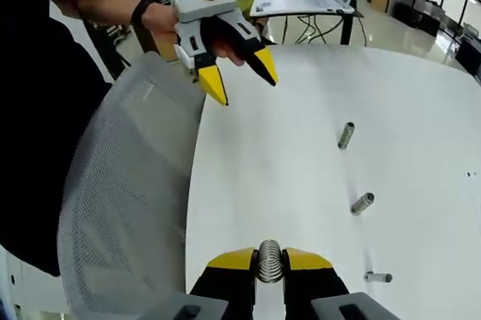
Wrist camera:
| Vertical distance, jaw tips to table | 13.3 cm |
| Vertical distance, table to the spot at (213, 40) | 16.9 cm |
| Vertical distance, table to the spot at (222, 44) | 16.2 cm |
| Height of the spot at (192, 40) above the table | 19.0 cm |
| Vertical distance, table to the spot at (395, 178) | 0.0 cm |
